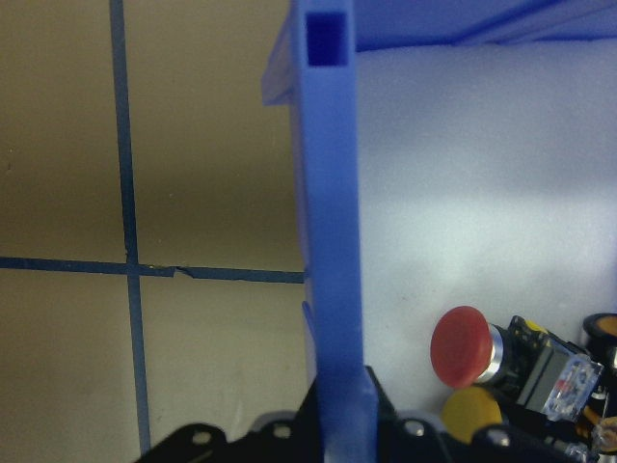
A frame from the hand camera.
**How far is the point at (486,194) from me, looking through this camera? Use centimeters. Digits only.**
24.9

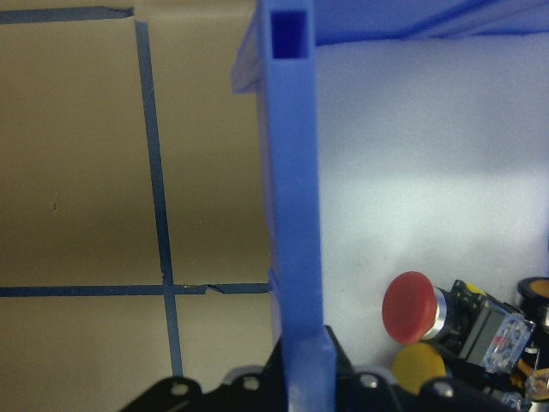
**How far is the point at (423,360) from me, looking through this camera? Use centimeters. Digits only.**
22.6

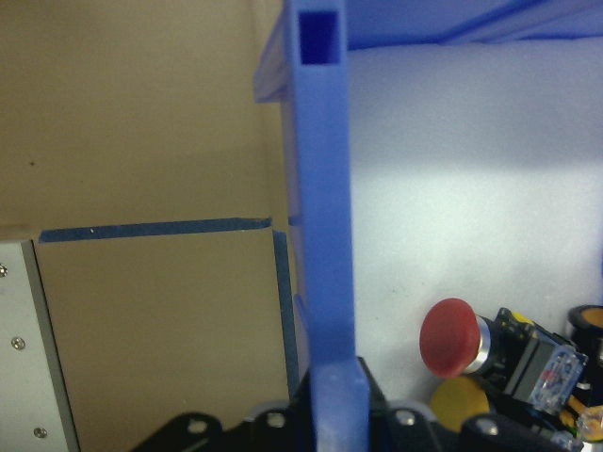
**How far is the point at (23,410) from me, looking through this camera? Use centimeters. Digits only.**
35.4

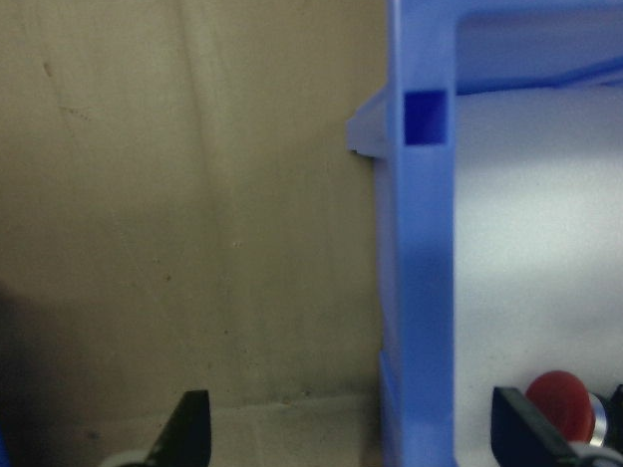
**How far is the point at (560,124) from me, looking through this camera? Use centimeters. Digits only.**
21.2

